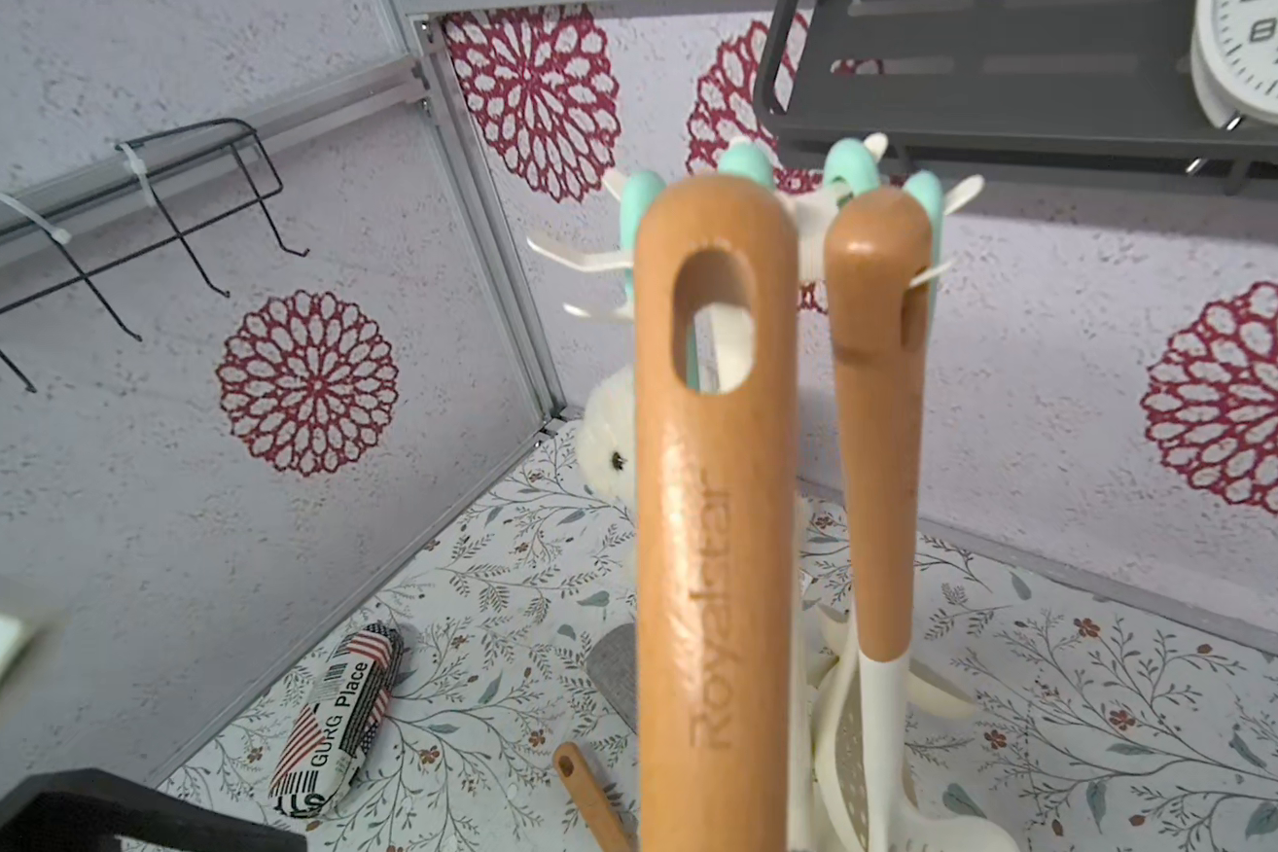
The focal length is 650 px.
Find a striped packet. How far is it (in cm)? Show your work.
Pixel: (339, 721)
Edges: (304, 704), (373, 739)
Apparent size = sqrt((373 - 304)^2 + (739 - 704)^2) = 77 px
Physical size ≈ 6.4 cm
Depth = focal length * physical size / apparent size = 650 * 6.4 / 77 = 54.0 cm
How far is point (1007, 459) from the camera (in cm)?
57.4
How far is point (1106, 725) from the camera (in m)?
0.471
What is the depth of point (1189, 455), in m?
0.485
